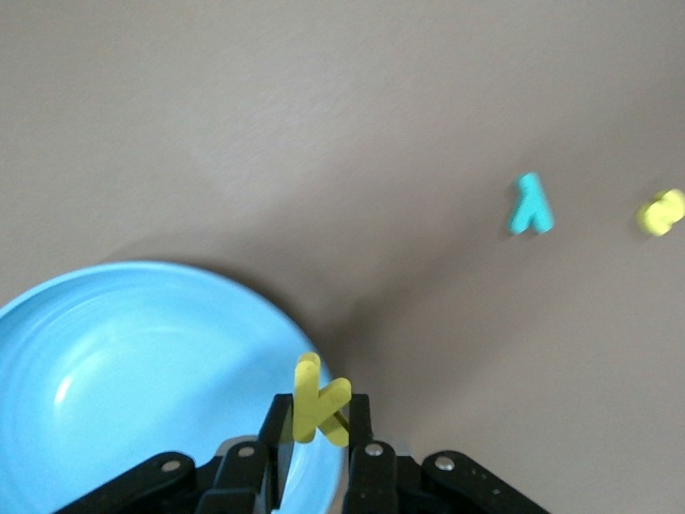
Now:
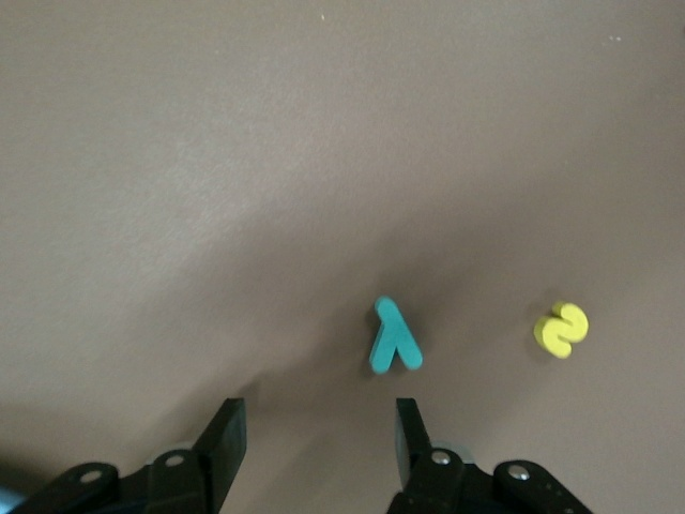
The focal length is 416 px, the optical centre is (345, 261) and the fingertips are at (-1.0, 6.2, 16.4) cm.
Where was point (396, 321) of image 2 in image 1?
[535, 192]
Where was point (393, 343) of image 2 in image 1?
[530, 209]
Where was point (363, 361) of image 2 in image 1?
[502, 225]
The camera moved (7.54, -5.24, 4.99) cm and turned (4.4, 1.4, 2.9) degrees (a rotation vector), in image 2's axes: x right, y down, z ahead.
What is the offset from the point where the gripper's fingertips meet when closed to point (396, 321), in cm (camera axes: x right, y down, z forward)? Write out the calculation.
Match in image 1: (535, 192)
Lens distortion: small
Without the rotation = (535, 192) rotated by (-4.4, -1.4, -2.9) degrees = (518, 216)
Disparity in x = 518 - 396 = 122 px
Pixels from centre = 518 - 345 = 173 px
Depth = (focal length * move right - pixels from centre * move ahead) / disparity = (416 * 7.54 - 173 * 4.99) / 122 = (3136.64 - 863.27) / 122 = 2273.37 / 122 = 18.6 cm
Right of the camera = (x - centre x) * depth / focal length = (396 - 345) * 18.6 / 416 = 2.3 cm
Down from the camera = (y - centre y) * depth / focal length = (321 - 261) * 18.6 / 416 = 2.7 cm
Offset = (right, down, depth) - fingertips = (2.3, 2.7, 18.6) - (-1.0, 6.2, 16.4) = (3.3, -3.5, 2.2) cm
Is that point where the fingertips would close? no
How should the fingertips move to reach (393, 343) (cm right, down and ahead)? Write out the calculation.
Match in image 1: (530, 209)
Lens distortion: small
Without the rotation = (530, 209) rotated by (-4.4, -1.4, -2.9) degrees = (515, 233)
Disparity in x = 515 - 393 = 122 px
Pixels from centre = 515 - 345 = 170 px
Depth = (focal length * move right - pixels from centre * move ahead) / disparity = (416 * 7.54 - 170 * 4.99) / 122 = (3136.64 - 848.3) / 122 = 2288.34 / 122 = 18.8 cm
Right of the camera = (x - centre x) * depth / focal length = (393 - 345) * 18.8 / 416 = 2.2 cm
Down from the camera = (y - centre y) * depth / focal length = (343 - 261) * 18.8 / 416 = 3.7 cm
Offset = (right, down, depth) - fingertips = (2.2, 3.7, 18.8) - (-1.0, 6.2, 16.4) = (3.2, -2.5, 2.4) cm
Is that point where the fingertips would close? no
